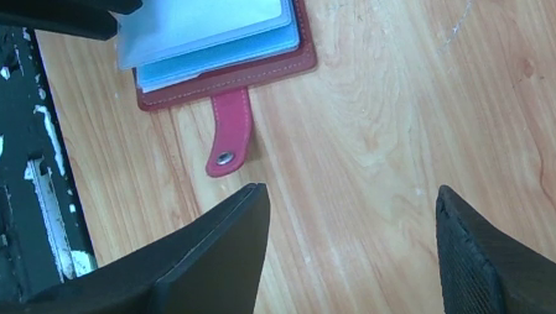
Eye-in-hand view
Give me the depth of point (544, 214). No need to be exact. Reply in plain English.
Point (544, 214) lies at roughly 25 cm from the camera.
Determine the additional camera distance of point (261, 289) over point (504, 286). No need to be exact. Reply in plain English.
From the camera, point (261, 289) is more distant than point (504, 286) by 22 cm.
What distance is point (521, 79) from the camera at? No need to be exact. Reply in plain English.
The distance between the lens and point (521, 79) is 26 cm.
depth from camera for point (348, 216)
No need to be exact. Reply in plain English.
The camera sees point (348, 216) at a depth of 28 cm.
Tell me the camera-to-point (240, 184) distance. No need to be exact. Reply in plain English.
Point (240, 184) sits 30 cm from the camera.
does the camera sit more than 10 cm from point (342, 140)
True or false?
True
